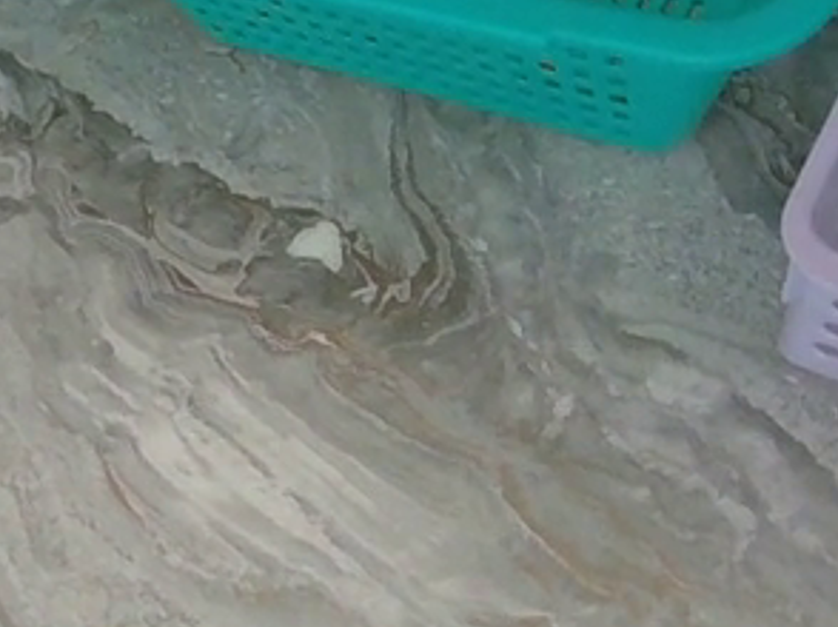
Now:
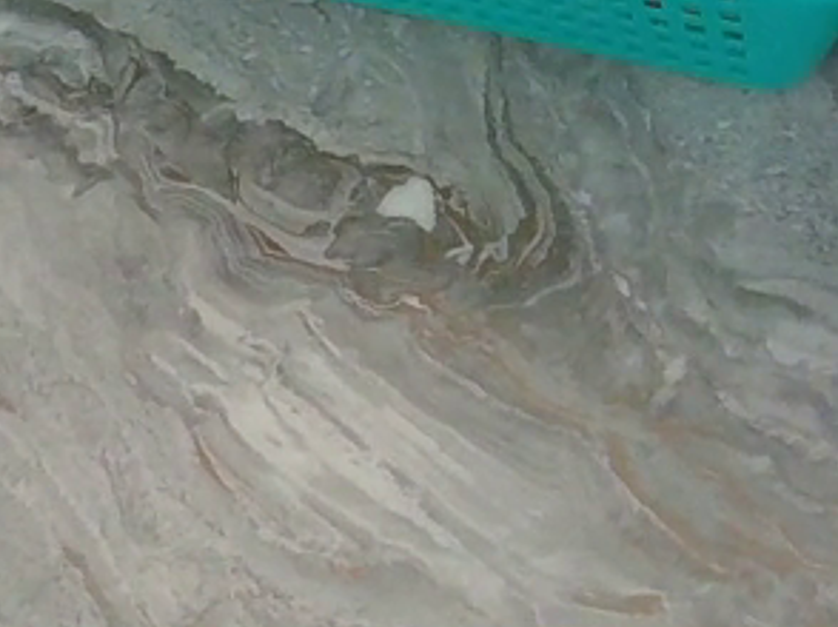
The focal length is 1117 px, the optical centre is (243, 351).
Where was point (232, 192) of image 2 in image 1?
[146, 229]
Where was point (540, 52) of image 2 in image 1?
[441, 109]
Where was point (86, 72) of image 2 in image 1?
[5, 109]
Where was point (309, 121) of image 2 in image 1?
[222, 164]
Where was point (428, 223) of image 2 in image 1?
[335, 264]
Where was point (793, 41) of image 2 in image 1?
[671, 106]
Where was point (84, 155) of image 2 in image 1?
[1, 189]
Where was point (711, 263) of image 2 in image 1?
[596, 308]
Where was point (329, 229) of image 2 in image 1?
[240, 267]
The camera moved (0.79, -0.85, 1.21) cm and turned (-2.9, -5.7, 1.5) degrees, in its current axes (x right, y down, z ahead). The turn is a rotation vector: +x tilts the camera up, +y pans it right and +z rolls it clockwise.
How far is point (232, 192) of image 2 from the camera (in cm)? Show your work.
Same point in image 1: (146, 229)
Lens distortion: small
With the camera's turn undone = (146, 229) rotated by (2.9, 5.7, -1.5) degrees = (253, 173)
Parallax in x = 253 - 232 = 21 px
Pixels from centre = 253 - 243 = 10 px
Depth = (focal length * move right - pixels from centre * move ahead) / parallax = (1117 * 0.79 - 10 * 1.21) / 21 = (882.43 - 12.1) / 21 = 870.33 / 21 = 41.4 cm
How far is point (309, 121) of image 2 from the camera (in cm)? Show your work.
Same point in image 1: (222, 164)
Lens distortion: small
With the camera's turn undone = (222, 164) rotated by (2.9, 5.7, -1.5) degrees = (328, 104)
Parallax in x = 328 - 309 = 19 px
Pixels from centre = 328 - 243 = 85 px
Depth = (focal length * move right - pixels from centre * move ahead) / parallax = (1117 * 0.79 - 85 * 1.21) / 19 = (882.43 - 102.85) / 19 = 779.58 / 19 = 41.0 cm
